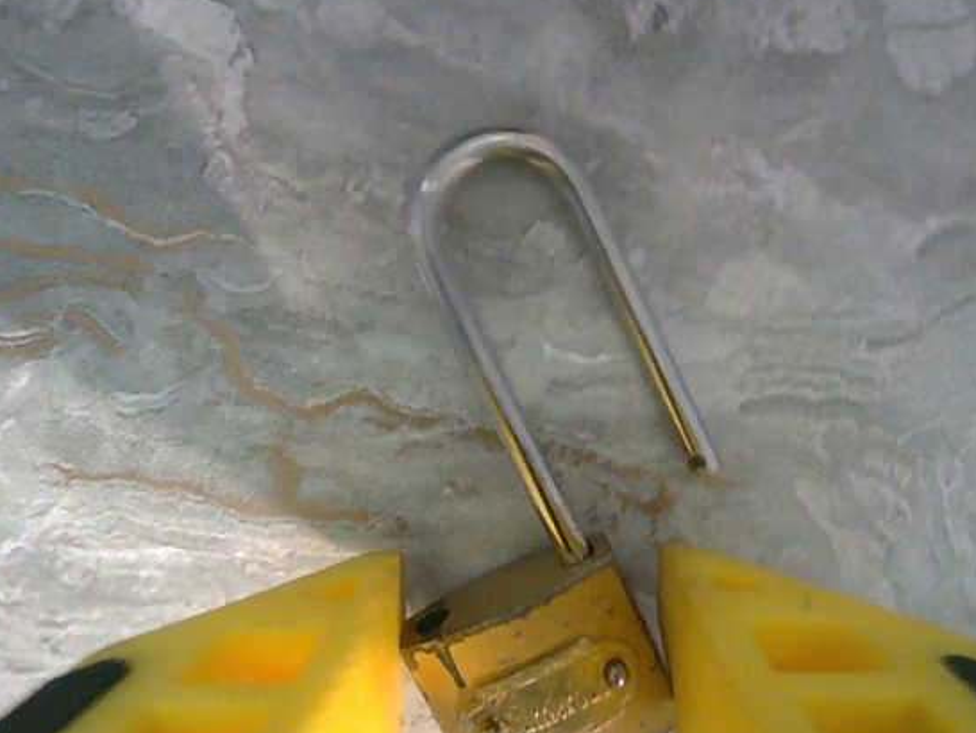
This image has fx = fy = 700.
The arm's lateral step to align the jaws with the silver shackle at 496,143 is 0.005 m to the left.
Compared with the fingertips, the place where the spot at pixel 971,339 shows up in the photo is higher.
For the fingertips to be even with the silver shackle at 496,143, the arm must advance 0.021 m.
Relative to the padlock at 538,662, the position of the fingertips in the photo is higher.
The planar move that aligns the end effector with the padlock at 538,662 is 0.000 m to the right and 0.007 m down.
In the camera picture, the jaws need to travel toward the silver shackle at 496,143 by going up.
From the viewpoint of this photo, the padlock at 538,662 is 0.090 m away.
